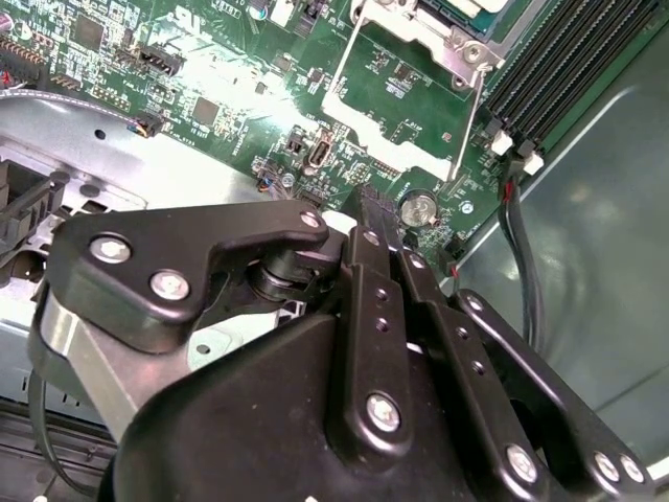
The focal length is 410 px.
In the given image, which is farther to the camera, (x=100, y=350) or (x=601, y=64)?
(x=601, y=64)

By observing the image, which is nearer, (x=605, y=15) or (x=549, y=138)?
(x=605, y=15)

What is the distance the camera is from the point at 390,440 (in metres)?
0.061

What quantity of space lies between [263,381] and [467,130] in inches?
6.77

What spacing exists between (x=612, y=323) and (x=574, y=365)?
2.0cm

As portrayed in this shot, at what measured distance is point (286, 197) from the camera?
0.749ft

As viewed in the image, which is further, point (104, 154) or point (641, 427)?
point (104, 154)

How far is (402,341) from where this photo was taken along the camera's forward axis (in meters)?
0.085

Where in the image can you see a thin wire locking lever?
(467, 128)

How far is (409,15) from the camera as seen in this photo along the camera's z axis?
0.173m

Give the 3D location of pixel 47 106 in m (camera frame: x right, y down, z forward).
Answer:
(-0.151, -0.075, 0.216)

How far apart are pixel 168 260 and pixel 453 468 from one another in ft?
0.206

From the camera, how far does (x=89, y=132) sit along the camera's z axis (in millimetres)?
224

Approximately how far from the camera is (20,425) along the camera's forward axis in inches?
8.26

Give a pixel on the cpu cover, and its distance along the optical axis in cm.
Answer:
(389, 134), 21.0 cm

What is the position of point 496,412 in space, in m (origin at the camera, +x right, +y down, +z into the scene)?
(0.030, 0.030, 0.076)

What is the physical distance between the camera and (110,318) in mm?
69

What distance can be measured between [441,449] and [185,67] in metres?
0.191

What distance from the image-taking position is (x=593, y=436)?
89 millimetres
